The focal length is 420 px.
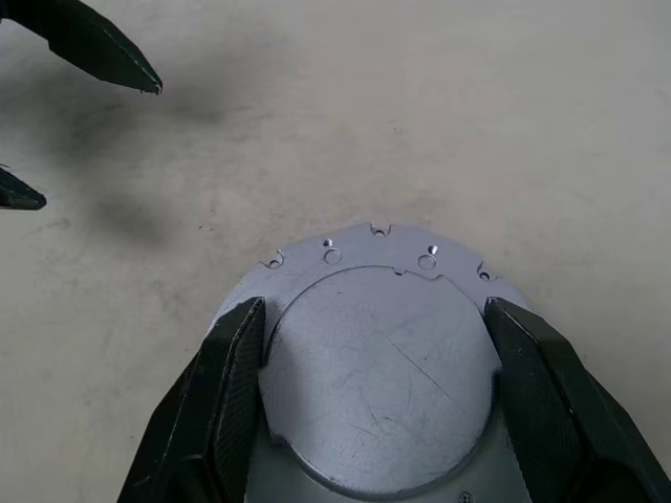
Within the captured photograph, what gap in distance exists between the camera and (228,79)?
20.6cm

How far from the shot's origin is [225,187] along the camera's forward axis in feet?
0.542

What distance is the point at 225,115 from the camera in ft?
0.625

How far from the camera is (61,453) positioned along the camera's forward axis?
110 millimetres

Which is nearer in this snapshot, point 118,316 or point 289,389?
point 289,389

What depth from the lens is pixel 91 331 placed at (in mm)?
133

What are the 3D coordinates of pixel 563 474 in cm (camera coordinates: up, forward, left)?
(-3.6, 6.6, -3.8)

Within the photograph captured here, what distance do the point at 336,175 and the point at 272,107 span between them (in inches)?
2.14

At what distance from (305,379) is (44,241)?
128mm

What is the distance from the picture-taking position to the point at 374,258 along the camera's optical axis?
0.109 m

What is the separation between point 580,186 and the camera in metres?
0.146

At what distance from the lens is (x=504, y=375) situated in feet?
0.296

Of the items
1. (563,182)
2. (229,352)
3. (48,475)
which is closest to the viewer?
(229,352)

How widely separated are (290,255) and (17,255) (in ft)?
0.383

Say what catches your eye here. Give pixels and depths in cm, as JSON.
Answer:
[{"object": "lid", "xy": [376, 387], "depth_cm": 9.1}]

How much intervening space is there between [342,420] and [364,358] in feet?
0.047

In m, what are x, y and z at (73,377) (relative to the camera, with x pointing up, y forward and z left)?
(-0.038, 0.123, 0.077)

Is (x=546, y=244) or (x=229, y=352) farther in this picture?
(x=546, y=244)
